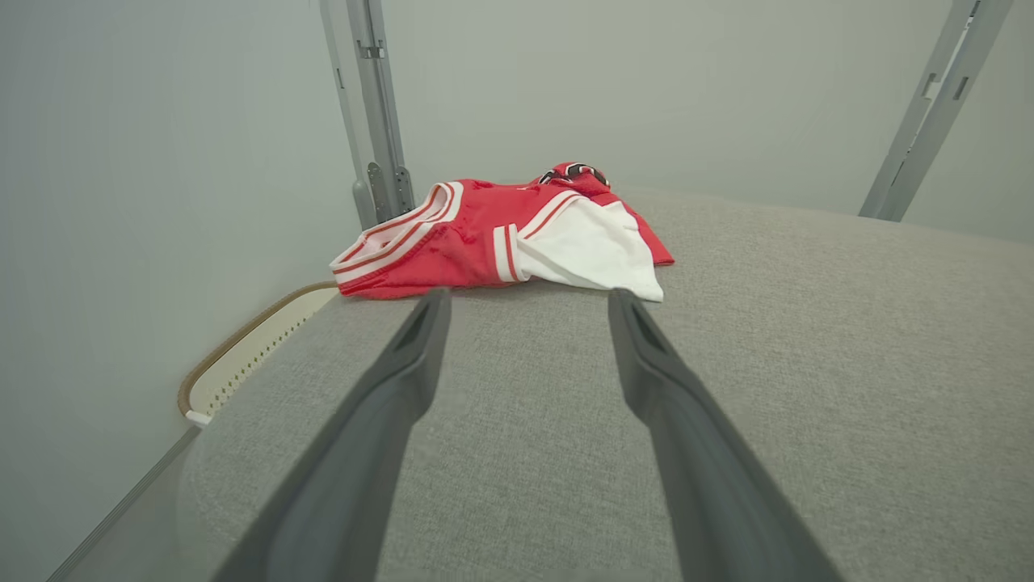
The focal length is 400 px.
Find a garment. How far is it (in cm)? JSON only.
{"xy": [493, 235], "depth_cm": 29.8}
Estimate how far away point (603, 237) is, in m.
0.34
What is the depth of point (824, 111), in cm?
65.8
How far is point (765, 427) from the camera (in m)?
0.21
